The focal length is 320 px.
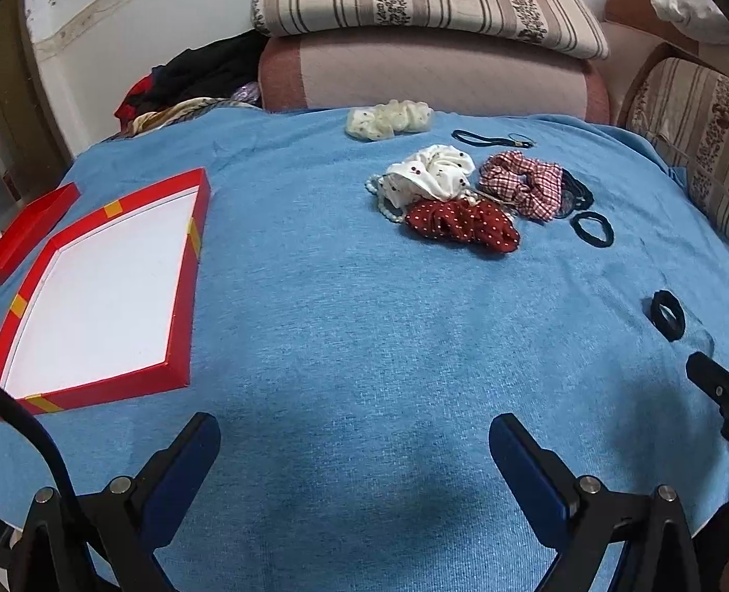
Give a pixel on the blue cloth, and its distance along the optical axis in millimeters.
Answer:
(357, 339), 195 millimeters

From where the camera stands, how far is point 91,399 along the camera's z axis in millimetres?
153

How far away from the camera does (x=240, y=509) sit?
0.127 meters

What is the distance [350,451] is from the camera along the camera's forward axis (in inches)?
5.83

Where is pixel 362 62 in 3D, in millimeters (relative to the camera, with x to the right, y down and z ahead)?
(1, -456, 500)

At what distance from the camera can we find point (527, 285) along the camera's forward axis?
8.78 inches

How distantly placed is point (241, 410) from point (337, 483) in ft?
0.225

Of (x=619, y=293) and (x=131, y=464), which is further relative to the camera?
(x=619, y=293)

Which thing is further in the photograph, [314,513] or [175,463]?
[314,513]

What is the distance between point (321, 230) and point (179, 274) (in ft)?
0.409

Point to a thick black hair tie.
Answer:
(666, 313)

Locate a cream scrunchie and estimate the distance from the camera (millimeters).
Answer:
(388, 121), 385 millimeters

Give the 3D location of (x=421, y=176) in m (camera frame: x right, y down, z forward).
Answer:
(0.045, -0.096, 0.242)

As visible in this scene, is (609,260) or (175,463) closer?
(175,463)

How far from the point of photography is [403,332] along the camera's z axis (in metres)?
0.198

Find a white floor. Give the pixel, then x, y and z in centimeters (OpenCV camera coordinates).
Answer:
(102, 292), at (-24.4, -1.0, 22.6)

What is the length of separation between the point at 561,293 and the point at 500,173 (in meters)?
0.145

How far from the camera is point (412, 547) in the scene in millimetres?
115

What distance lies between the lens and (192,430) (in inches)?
3.30

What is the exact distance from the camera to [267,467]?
5.59 inches

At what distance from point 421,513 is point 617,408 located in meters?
0.142

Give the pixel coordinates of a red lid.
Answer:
(25,234)
